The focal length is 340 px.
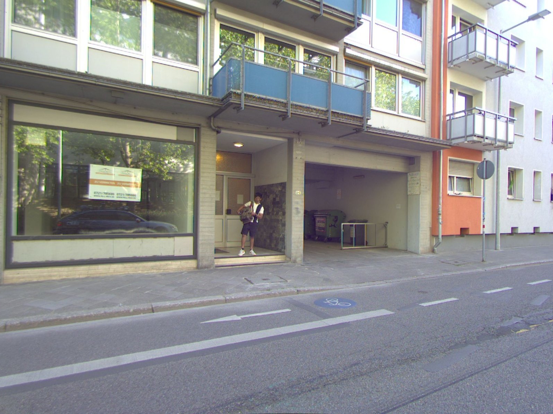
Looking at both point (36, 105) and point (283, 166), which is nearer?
point (36, 105)

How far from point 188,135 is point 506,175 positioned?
14.5 m

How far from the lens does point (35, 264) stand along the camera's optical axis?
22.3ft

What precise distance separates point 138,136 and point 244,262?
3831 mm

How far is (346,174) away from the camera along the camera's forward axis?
51.2 feet

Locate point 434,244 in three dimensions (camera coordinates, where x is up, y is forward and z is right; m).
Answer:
(-1.34, 12.33, 5.87)

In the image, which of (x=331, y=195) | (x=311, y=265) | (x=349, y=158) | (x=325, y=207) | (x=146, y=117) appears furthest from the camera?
(x=331, y=195)

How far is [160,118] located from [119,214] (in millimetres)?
14136

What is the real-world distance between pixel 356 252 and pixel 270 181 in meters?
3.65

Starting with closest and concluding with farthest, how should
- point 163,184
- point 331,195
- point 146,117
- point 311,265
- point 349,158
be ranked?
point 146,117, point 311,265, point 349,158, point 163,184, point 331,195

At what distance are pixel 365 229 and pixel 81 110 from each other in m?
11.0

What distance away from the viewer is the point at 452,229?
12.5m

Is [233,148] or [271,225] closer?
[271,225]

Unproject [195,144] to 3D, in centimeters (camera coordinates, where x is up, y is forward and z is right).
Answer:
(144, 825, -193)

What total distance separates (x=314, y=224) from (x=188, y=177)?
8316mm

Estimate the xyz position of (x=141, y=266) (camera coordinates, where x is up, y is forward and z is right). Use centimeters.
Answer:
(-128, 772, -299)

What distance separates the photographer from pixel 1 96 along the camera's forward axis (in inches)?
259

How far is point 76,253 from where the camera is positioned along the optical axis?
719 cm

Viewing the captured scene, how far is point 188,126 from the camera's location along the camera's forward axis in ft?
27.2

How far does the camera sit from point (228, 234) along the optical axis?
11.2 meters

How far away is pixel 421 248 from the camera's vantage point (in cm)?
1196

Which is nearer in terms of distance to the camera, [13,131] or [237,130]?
[13,131]

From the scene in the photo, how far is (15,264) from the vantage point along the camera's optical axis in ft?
22.0
